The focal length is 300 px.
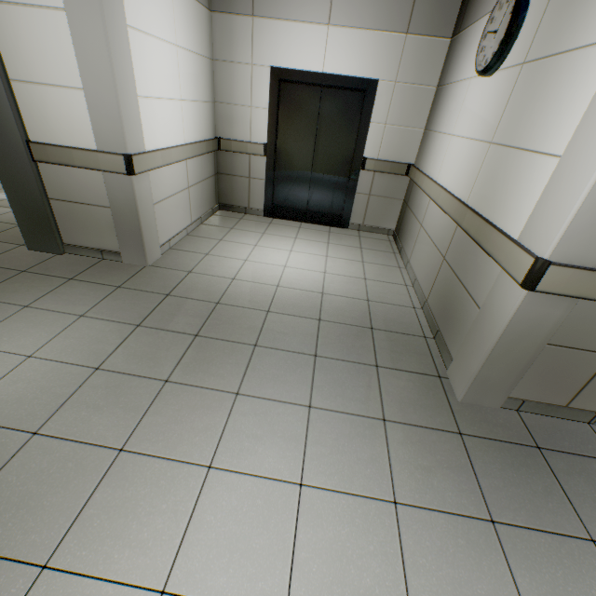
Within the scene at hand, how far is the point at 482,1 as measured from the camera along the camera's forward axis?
2957 millimetres

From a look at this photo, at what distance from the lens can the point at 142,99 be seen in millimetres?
2855

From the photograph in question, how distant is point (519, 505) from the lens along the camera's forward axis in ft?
5.32

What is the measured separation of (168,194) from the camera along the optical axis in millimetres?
3570

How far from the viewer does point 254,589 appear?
123 centimetres

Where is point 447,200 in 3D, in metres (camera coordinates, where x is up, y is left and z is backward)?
(0.95, -1.46, -2.91)

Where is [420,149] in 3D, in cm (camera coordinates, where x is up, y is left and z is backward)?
(215, -178, -432)

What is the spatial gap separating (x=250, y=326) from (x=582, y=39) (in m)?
2.75

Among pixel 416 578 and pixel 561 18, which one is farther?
pixel 561 18

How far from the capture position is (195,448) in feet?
5.54

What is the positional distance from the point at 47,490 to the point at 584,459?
121 inches

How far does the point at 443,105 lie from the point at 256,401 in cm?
400

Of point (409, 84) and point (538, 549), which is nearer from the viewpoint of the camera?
point (538, 549)

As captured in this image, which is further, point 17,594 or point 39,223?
point 39,223

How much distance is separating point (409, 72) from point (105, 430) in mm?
5119

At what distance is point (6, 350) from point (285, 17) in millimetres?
4765

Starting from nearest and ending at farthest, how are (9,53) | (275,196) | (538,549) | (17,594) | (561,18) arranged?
1. (17,594)
2. (538,549)
3. (561,18)
4. (9,53)
5. (275,196)

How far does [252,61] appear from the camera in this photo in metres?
4.14

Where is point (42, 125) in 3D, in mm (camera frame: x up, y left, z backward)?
(1575, 2331, -2717)

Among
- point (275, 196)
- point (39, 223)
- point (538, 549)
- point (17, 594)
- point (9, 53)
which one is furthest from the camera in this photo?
point (275, 196)

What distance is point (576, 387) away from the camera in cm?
202

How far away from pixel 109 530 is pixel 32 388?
1114 millimetres

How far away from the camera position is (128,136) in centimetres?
269
